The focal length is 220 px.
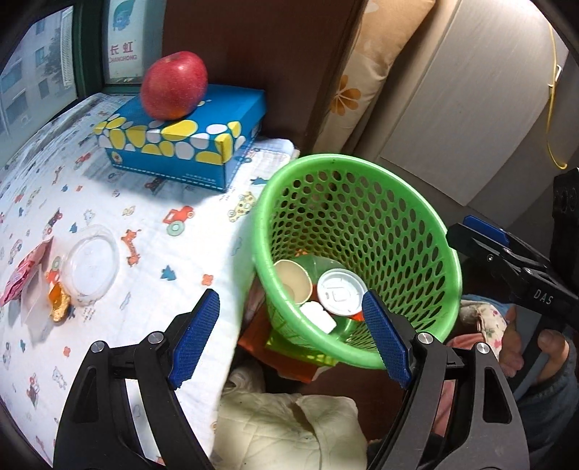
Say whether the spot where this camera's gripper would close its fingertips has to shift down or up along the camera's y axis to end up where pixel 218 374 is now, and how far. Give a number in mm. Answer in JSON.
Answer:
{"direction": "down", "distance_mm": 91}

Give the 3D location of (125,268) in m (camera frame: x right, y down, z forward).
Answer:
(-0.185, 0.039, 0.196)

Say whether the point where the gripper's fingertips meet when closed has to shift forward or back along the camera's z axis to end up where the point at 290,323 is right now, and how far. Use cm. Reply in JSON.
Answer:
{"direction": "forward", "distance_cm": 2.8}

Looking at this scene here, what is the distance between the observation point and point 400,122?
48.0 cm

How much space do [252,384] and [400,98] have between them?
0.85 meters

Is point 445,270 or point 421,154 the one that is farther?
point 421,154

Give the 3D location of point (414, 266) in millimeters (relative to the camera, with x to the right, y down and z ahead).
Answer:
(191, 50, 306)

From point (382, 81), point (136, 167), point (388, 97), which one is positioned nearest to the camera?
point (136, 167)

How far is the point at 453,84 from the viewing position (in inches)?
13.18

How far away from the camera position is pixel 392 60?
16.18 inches

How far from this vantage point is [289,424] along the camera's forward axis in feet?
0.90

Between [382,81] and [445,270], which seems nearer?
[445,270]

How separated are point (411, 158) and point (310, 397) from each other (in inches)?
25.77

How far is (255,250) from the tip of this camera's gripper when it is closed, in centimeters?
6.5

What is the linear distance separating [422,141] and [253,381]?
775mm

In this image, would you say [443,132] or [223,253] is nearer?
[223,253]

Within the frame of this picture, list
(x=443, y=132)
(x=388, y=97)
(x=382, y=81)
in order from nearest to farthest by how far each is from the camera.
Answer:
(x=443, y=132) < (x=382, y=81) < (x=388, y=97)

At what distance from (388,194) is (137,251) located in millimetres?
351

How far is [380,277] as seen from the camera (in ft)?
1.23

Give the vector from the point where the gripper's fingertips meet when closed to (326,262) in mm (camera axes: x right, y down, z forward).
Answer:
(67, 20, 290)

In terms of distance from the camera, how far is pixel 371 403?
675 mm

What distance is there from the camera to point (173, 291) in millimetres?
197

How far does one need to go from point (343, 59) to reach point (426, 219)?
27.4 cm

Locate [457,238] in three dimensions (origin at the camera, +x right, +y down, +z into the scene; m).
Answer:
(0.116, 0.003, 0.125)

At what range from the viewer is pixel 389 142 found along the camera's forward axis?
53.5cm

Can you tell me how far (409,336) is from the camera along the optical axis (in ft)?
0.24

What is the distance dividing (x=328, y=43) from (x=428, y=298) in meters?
0.37
